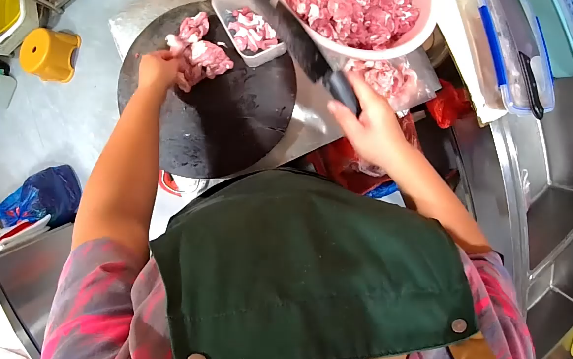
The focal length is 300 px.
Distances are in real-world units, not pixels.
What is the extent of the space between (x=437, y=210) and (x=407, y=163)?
0.233ft

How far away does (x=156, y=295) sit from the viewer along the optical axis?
7.47 inches

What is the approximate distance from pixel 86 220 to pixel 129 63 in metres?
0.381

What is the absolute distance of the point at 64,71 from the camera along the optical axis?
117.1 cm

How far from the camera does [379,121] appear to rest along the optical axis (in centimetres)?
32.8

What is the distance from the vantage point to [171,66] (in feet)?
1.433

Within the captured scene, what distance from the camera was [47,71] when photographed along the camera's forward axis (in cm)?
109.5

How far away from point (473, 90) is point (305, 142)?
0.378 metres

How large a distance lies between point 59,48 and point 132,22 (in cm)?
103.3

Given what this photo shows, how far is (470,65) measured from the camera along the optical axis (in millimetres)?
514

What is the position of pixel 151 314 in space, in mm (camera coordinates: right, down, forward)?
(-89, 95, 179)

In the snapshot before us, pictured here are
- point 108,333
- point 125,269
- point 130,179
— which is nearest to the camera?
point 108,333

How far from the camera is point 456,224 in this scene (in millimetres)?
337

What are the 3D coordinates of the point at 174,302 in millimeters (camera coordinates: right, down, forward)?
(-71, 83, 180)

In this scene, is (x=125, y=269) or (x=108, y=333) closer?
(x=108, y=333)

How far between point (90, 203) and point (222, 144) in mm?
286

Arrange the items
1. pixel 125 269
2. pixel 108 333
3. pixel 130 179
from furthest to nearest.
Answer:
pixel 130 179, pixel 125 269, pixel 108 333

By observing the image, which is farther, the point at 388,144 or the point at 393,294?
the point at 388,144

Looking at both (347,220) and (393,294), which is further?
(347,220)

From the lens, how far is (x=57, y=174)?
1.151 meters

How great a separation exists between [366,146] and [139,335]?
0.292 metres

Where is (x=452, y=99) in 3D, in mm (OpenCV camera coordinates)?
(461, -205, 715)

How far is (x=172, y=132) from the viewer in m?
0.537
